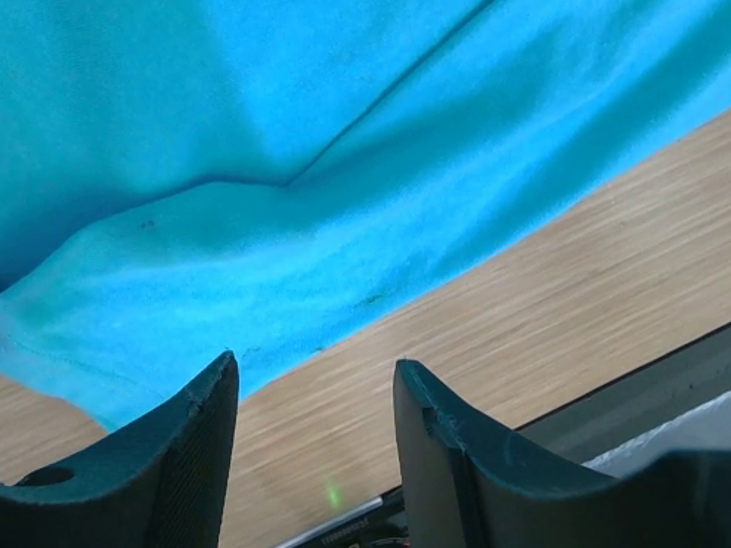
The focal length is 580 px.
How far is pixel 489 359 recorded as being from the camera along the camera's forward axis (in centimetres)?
31.2

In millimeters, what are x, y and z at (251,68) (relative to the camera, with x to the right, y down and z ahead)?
(-31, -55, 156)

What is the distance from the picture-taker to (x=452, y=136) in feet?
0.64

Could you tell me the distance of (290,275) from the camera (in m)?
0.21

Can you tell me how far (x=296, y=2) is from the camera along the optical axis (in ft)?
0.49

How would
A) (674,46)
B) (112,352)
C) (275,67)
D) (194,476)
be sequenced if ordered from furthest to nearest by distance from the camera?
(674,46) > (112,352) > (275,67) > (194,476)

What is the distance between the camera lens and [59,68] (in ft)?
0.45

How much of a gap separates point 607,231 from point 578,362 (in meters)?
0.11

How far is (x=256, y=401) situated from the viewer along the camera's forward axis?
0.836 ft

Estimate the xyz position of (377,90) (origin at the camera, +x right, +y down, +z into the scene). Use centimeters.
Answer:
(0.3, -5.5, 17.8)

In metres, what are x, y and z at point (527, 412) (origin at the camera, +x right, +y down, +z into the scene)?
(0.104, 0.090, 0.376)

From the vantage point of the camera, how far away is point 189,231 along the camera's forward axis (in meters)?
0.17

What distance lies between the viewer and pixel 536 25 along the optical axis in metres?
0.18

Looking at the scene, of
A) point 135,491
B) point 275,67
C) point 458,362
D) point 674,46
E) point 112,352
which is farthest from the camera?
point 458,362

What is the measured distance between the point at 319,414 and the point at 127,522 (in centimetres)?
22.7

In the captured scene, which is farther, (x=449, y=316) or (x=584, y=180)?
(x=449, y=316)

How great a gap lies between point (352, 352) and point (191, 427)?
16.8 centimetres

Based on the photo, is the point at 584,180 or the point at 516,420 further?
the point at 516,420

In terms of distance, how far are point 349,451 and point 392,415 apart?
33 mm

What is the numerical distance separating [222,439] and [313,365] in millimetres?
138

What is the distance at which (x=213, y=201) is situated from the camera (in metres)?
0.17

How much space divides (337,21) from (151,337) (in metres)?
0.12

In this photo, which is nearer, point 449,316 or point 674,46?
point 674,46
